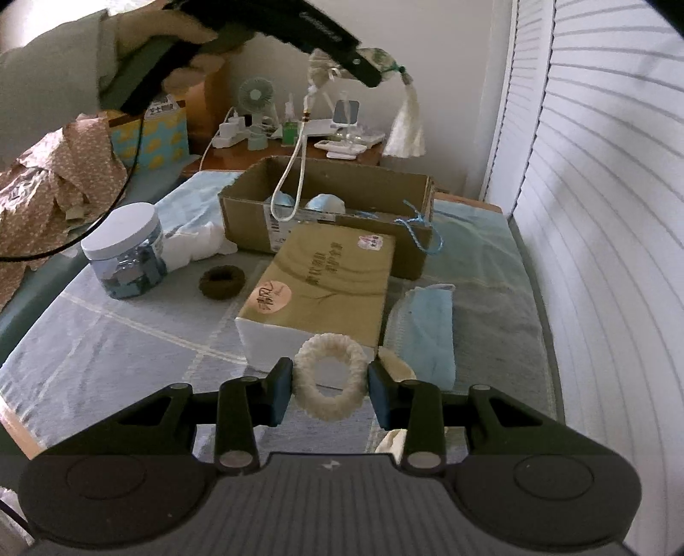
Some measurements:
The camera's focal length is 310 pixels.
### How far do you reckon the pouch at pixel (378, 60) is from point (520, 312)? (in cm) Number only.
27.7

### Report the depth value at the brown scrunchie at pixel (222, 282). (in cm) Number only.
30.7

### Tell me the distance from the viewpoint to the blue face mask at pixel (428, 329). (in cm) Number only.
23.7

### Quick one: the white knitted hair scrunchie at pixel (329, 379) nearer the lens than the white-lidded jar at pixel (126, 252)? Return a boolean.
true

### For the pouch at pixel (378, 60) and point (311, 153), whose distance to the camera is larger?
point (311, 153)

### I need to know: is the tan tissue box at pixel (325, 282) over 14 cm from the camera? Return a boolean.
true

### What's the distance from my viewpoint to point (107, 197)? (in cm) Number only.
66.8

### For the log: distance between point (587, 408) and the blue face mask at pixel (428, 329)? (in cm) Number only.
15.5

